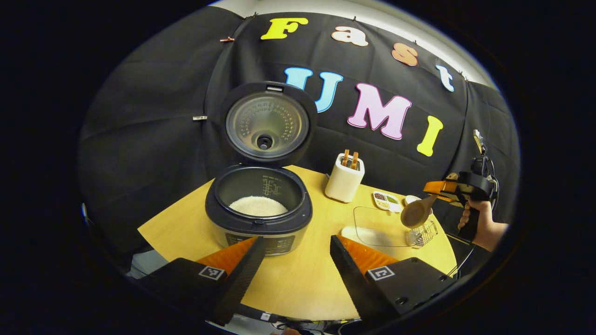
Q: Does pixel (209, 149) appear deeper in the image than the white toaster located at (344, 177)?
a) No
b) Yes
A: b
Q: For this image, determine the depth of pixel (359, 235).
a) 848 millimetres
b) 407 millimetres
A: b
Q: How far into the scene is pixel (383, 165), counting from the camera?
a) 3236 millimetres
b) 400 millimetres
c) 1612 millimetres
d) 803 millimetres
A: d
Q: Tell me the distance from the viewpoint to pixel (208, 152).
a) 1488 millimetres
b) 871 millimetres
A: b
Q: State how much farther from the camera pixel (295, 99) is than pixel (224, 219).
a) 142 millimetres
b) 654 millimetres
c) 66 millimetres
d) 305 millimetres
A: c
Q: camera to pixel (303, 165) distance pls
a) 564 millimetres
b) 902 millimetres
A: b
